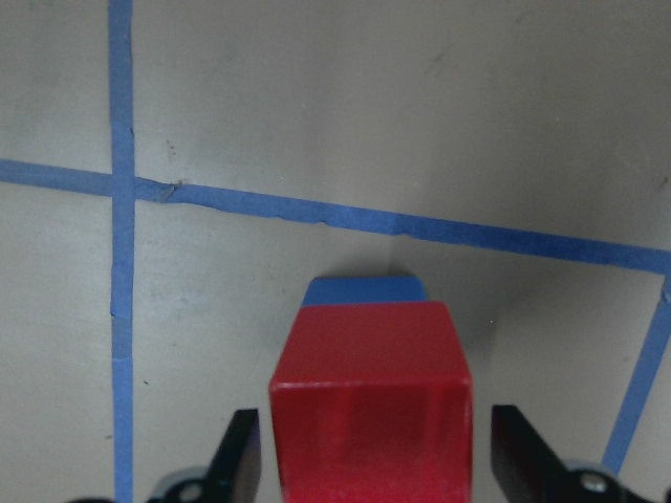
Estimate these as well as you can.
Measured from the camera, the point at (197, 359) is 23 cm away.
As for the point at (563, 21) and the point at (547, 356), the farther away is the point at (547, 356).
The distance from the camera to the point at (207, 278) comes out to 22 cm.
